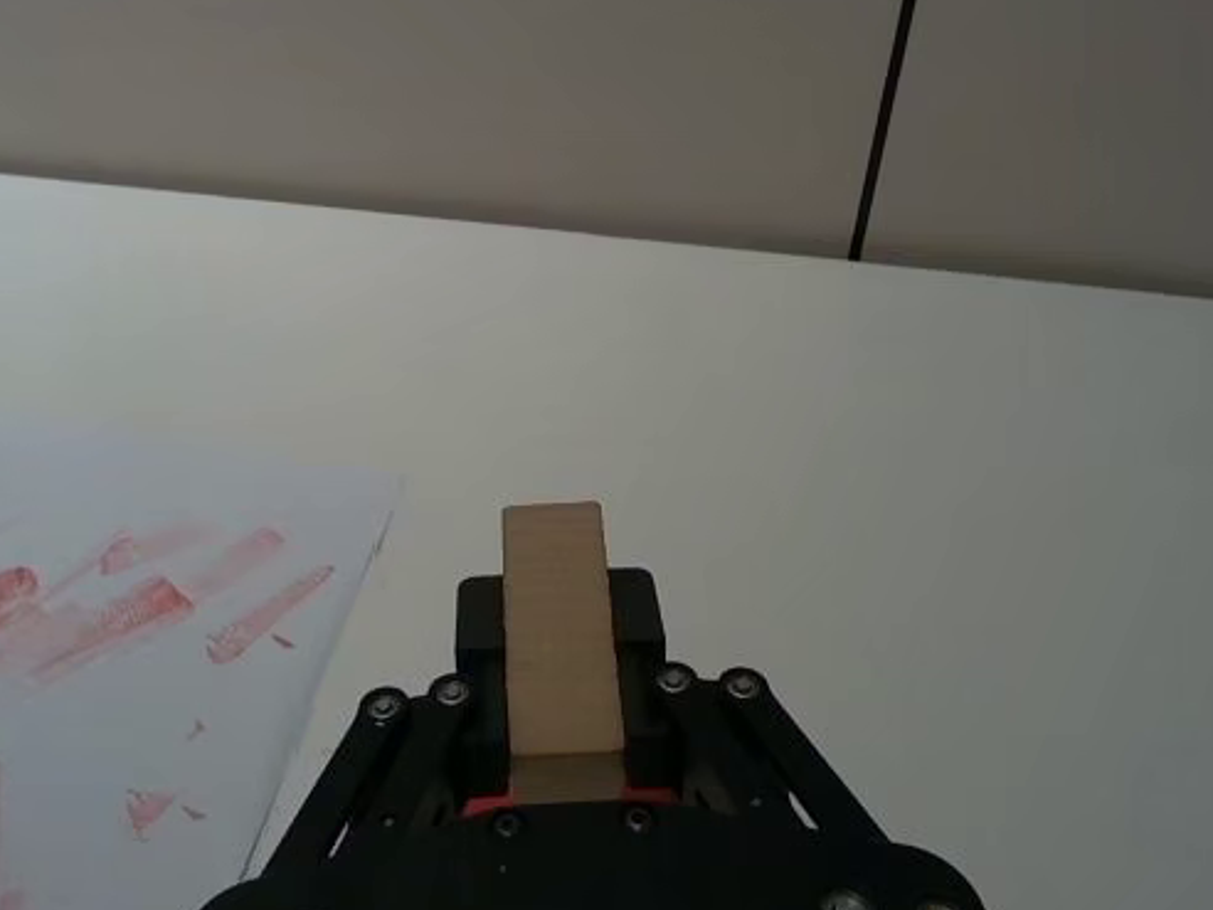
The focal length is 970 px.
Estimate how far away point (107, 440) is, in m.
0.33
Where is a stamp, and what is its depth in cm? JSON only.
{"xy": [555, 612], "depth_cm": 15.5}
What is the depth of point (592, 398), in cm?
33.6
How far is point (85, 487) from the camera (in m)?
0.32
